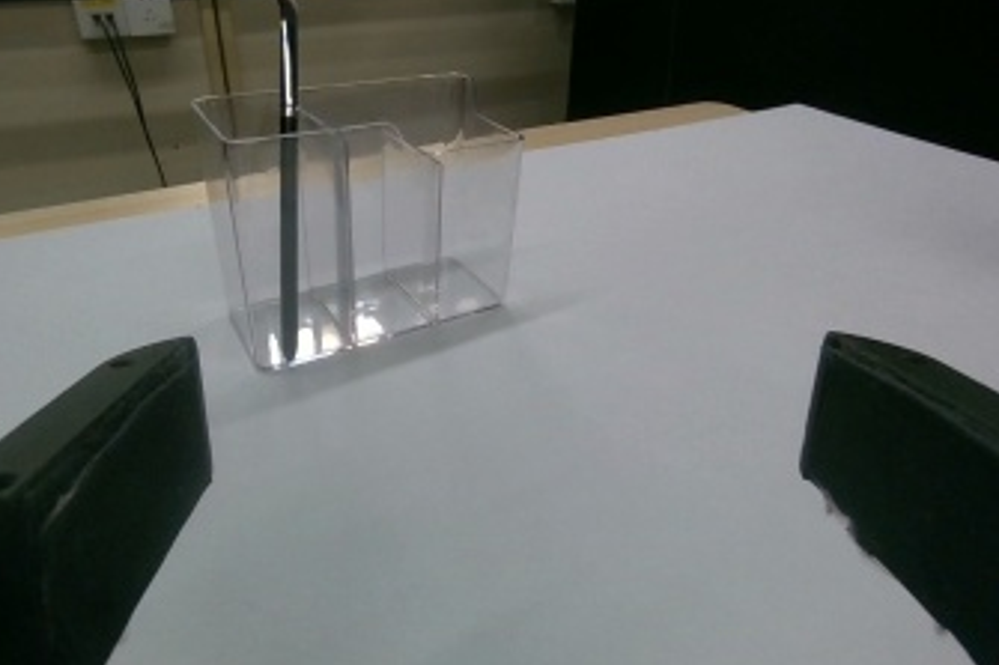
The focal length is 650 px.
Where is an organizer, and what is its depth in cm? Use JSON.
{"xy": [407, 165], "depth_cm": 25.6}
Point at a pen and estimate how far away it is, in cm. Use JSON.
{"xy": [290, 231], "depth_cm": 24.6}
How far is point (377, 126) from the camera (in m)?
0.240
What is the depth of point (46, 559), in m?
0.058
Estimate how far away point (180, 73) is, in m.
1.360
